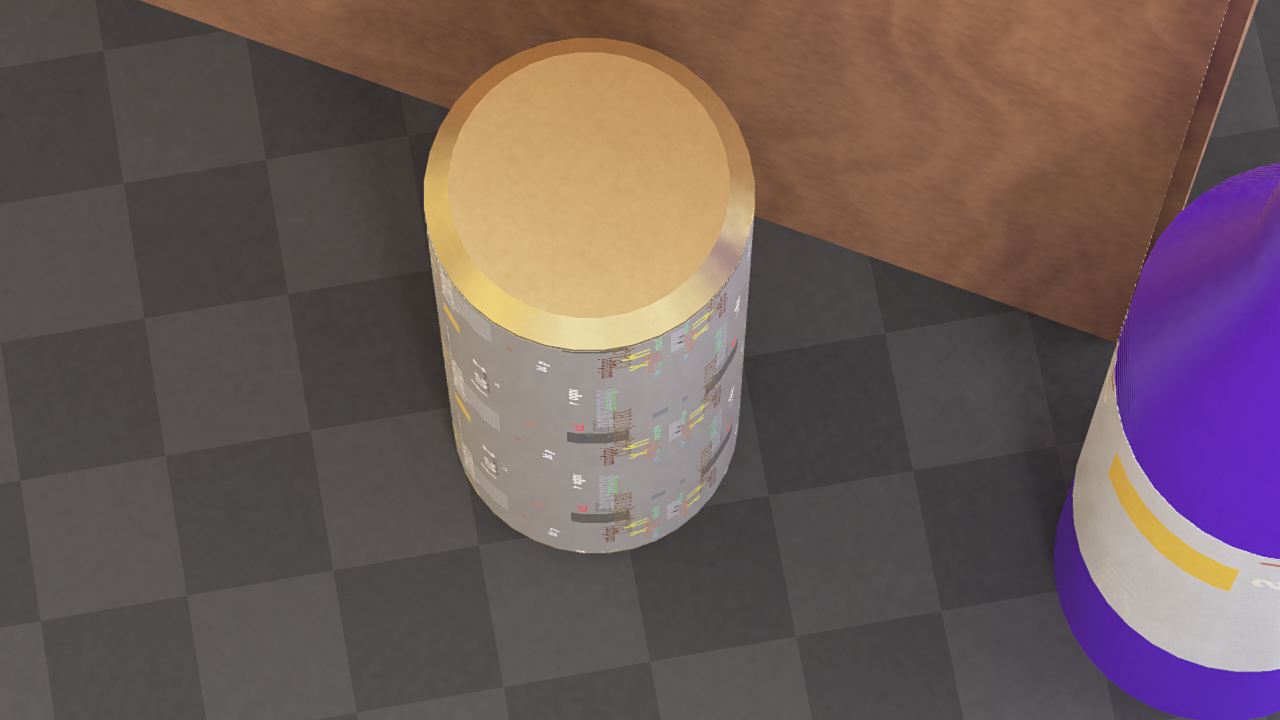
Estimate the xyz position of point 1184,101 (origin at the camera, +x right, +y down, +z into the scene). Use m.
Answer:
(0.088, -0.042, 0.748)

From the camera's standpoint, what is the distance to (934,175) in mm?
821

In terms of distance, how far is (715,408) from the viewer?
2.627ft

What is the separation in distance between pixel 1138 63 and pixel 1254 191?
0.045 metres

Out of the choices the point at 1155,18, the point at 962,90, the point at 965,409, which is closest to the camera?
the point at 1155,18

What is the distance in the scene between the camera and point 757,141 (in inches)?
33.00

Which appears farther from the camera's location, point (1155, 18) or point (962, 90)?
point (962, 90)

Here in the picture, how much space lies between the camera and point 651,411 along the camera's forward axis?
2.534 feet

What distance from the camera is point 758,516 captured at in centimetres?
86.0

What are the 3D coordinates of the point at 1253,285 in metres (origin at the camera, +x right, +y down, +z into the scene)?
(0.091, -0.011, 0.687)

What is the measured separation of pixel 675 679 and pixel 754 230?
8.8 cm

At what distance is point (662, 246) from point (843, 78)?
0.242 ft

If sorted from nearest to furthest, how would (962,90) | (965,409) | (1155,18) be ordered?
(1155,18) → (962,90) → (965,409)

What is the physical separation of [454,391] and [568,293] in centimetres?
8.1

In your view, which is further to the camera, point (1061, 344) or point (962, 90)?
point (1061, 344)

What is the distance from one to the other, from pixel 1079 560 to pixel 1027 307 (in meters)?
0.067

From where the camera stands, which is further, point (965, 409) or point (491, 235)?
point (965, 409)

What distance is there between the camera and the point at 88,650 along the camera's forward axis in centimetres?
85.2

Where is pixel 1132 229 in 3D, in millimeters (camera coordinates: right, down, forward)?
(86, -23, 811)

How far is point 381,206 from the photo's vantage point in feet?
2.879

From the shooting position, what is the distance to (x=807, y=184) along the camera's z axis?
2.789 ft

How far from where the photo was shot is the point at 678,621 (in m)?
0.854

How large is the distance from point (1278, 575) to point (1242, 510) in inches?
1.22
